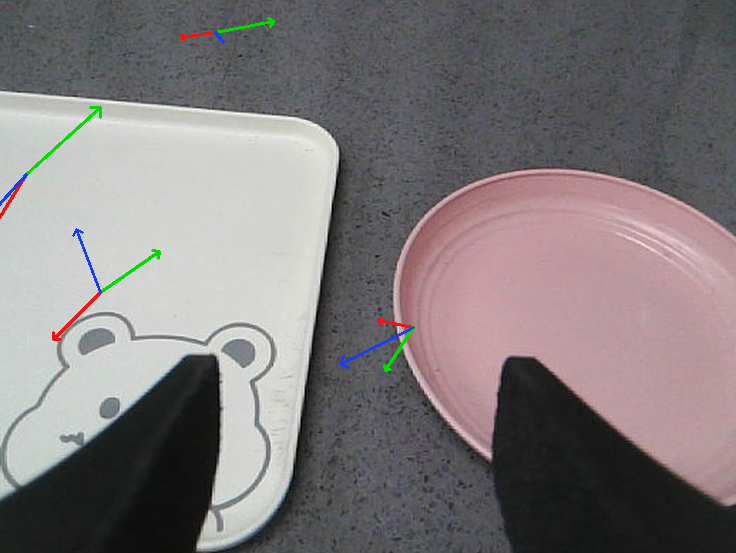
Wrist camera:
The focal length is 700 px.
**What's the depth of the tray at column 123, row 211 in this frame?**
40 cm.

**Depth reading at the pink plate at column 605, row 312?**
37 cm.

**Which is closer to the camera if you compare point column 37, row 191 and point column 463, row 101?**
Point column 37, row 191.

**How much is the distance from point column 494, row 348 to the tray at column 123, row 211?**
22 cm.

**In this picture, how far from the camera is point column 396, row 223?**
41 cm.

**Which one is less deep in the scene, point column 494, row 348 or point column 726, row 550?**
Point column 726, row 550.

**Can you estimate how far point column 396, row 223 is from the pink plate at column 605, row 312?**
12 cm.

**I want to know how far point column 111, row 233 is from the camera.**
39 cm.

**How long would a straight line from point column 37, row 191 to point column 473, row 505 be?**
29 cm.

